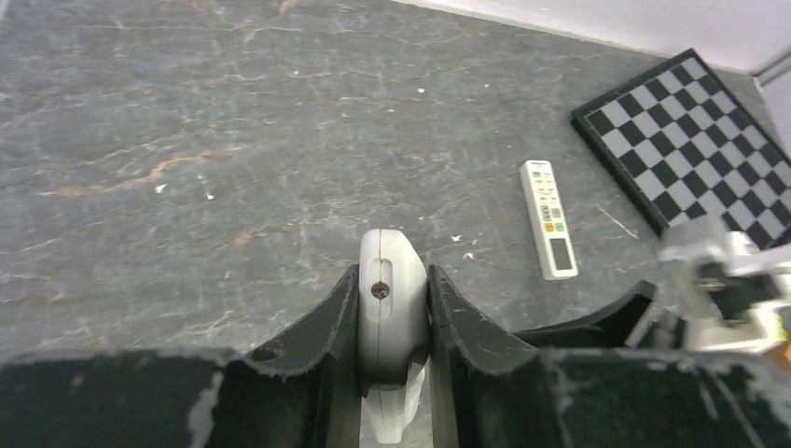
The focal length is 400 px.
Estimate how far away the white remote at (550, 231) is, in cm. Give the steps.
Actual size ≈ 14.8 cm
Endpoints: (535, 161), (561, 278)
Size in pixels = √((561 − 535)² + (278 − 161)²) = 120 px
Depth = focal length × actual size ÷ size in pixels = 400 × 14.8 ÷ 120 = 49.3 cm
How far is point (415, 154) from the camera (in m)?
0.487
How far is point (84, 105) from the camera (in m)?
0.412
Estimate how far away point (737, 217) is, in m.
0.554
